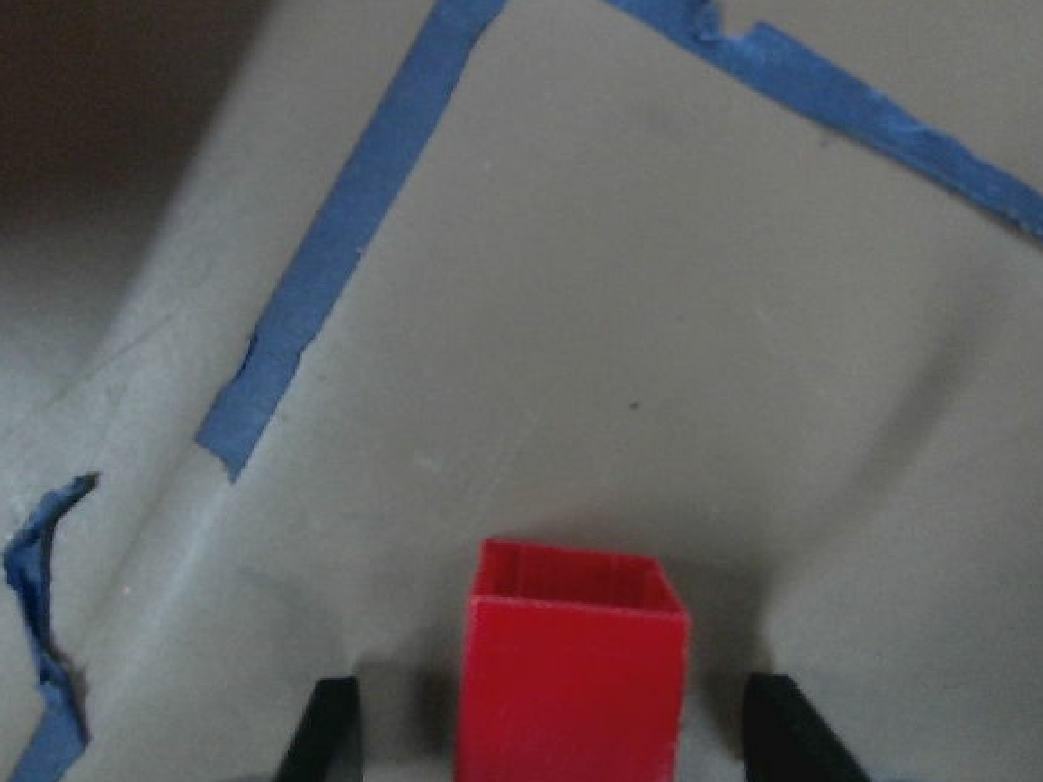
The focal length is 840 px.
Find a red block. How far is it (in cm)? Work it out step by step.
Pixel: (576, 640)
Opposite edges: (463, 689), (679, 710)
Size in the image = √((679 - 463)² + (710 - 689)²) = 217 px
Actual size ≈ 3.0 cm
Depth = focal length × actual size / size in the image = 840 × 3.0 / 217 = 11.6 cm
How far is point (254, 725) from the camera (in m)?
0.154
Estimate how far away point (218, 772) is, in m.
0.155
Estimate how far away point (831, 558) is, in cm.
14.6
